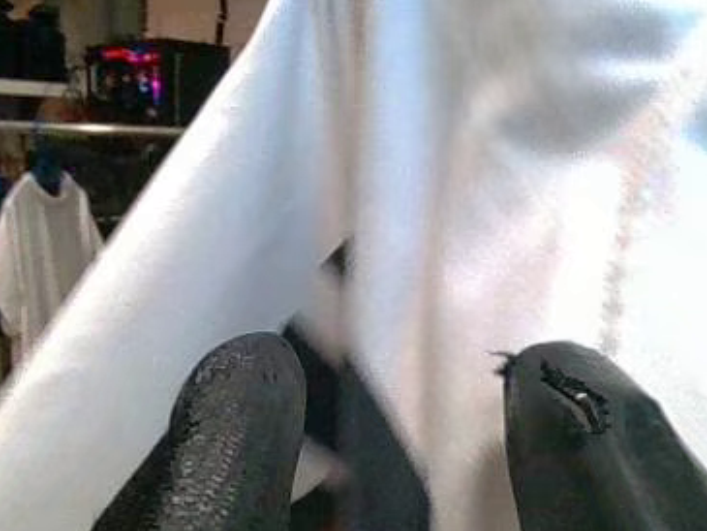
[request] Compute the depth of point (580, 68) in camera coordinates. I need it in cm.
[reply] 13.4 cm
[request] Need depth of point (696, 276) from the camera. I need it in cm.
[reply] 10.9 cm
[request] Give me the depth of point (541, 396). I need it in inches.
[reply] 3.3 in
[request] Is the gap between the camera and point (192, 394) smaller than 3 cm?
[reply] No
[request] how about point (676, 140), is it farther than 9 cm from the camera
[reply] Yes
